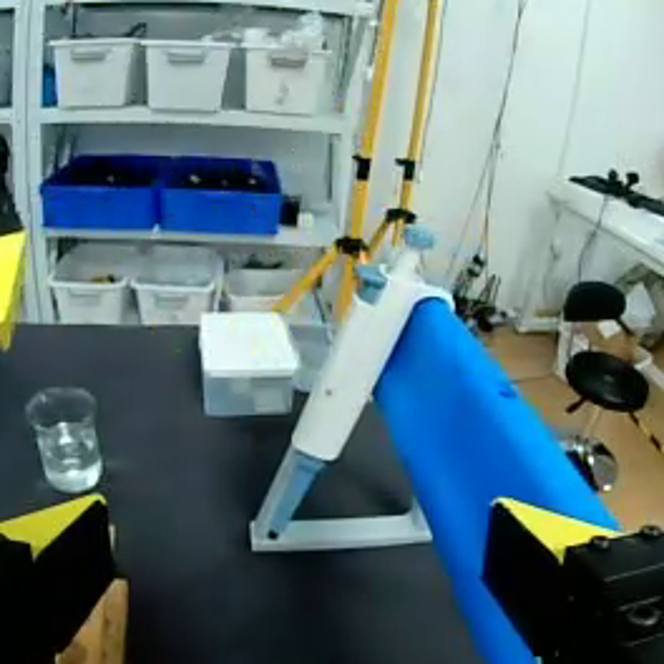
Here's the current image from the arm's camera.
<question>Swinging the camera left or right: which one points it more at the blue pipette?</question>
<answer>right</answer>
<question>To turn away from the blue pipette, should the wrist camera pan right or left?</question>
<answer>left</answer>
